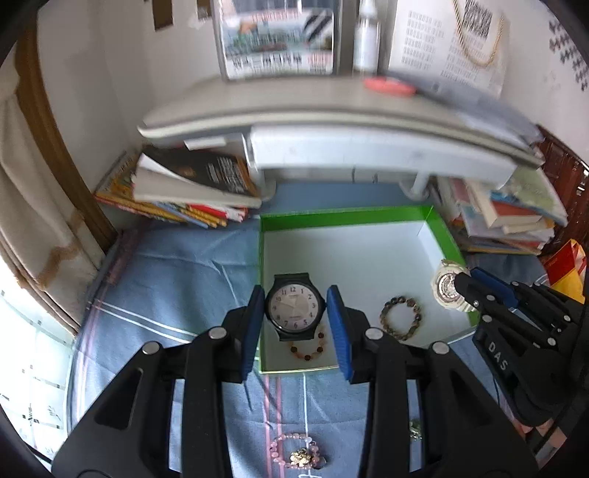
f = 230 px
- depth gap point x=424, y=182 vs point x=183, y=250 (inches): 2
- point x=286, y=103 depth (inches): 6
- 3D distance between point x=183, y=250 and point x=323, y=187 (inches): 12
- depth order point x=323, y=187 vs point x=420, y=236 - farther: point x=323, y=187
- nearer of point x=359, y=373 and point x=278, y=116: point x=359, y=373
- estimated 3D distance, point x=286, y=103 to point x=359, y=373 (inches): 6
